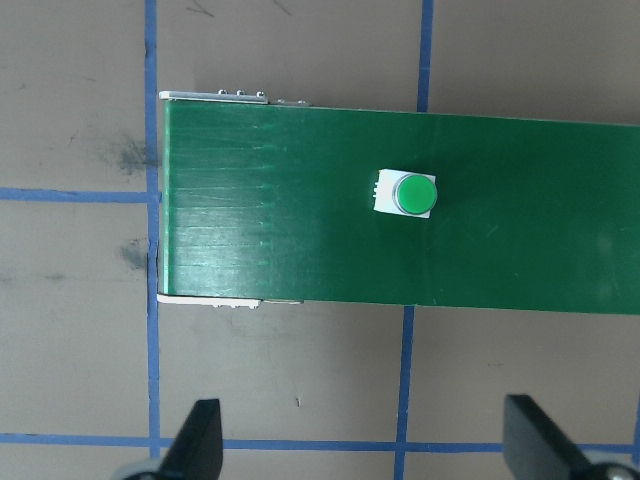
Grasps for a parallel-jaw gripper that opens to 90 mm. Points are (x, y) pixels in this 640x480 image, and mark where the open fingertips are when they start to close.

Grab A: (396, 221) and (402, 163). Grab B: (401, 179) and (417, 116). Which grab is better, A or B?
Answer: A

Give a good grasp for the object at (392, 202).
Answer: [[369, 187], [440, 198]]

